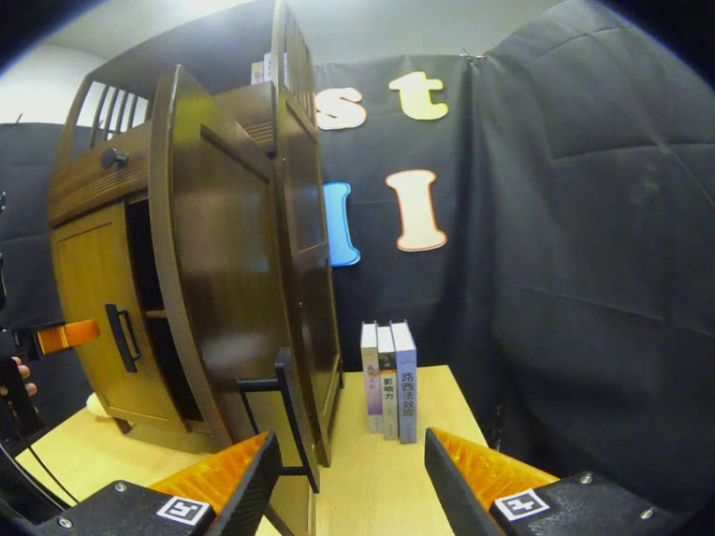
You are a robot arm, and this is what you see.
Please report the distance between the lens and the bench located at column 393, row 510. Seen from the camera, the bench located at column 393, row 510 lies at a depth of 32 centimeters.
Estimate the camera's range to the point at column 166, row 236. The point at column 166, row 236 lies at roughly 11 centimeters from the camera.
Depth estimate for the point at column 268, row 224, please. The depth of the point at column 268, row 224 is 32 centimeters.
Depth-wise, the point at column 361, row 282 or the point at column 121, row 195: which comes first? Depth-wise, of the point at column 361, row 282 and the point at column 121, row 195, the nearer is the point at column 121, row 195.
